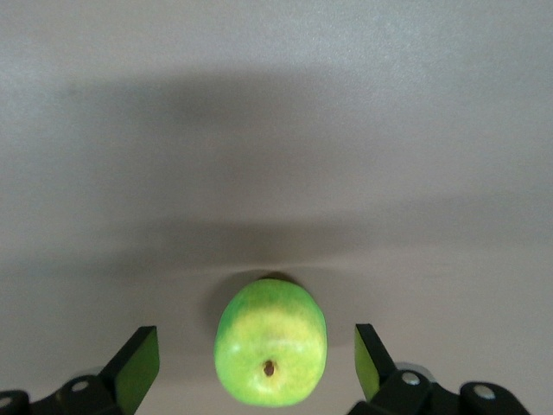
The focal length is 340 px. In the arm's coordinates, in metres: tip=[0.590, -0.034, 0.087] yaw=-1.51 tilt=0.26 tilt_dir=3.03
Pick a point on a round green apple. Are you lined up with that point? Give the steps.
Round green apple: at (271, 332)
Going straight down, the gripper lands at: (267, 245)
Gap right in the image ≈ 0.005 m
Gap up in the image ≈ -0.028 m
Image right, in the arm's axes = (cos(yaw), sin(yaw)) = (cos(-1.51), sin(-1.51)) = (0.061, -0.998)
Image up, in the arm's axes = (-sin(yaw), cos(yaw)) = (0.998, 0.061)
Move = gap right × image right + gap up × image up = 0.005 × (0.061, -0.998) + (-0.028) × (0.998, 0.061) = (-0.028, -0.007) m
Target = tip + move = (0.590, -0.034) + (-0.028, -0.007) = (0.562, -0.041) m
Distance to move = √((-0.028)² + (-0.007)²) = 0.029 m
Lined up (within 0.02 m)? 0.029 ≥ 0.02, so no
